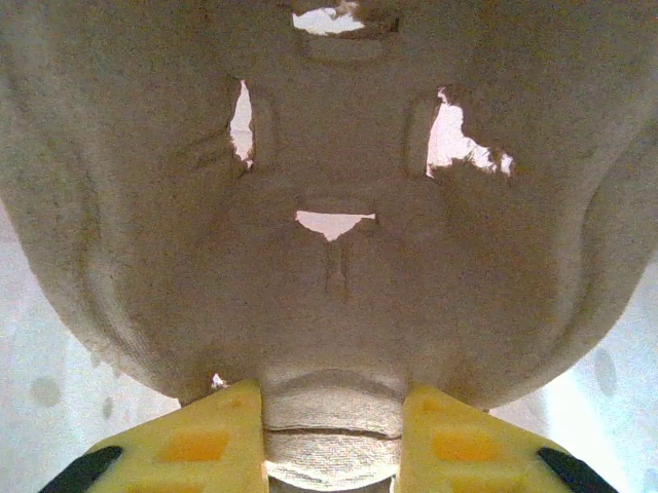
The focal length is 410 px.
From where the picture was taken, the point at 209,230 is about 0.100 meters away.
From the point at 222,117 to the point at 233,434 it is 0.070 meters.
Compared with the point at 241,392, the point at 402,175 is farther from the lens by 0.032 meters.
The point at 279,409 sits 0.080 meters from the camera.
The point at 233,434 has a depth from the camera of 0.068 meters.
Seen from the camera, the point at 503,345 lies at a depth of 0.086 meters.
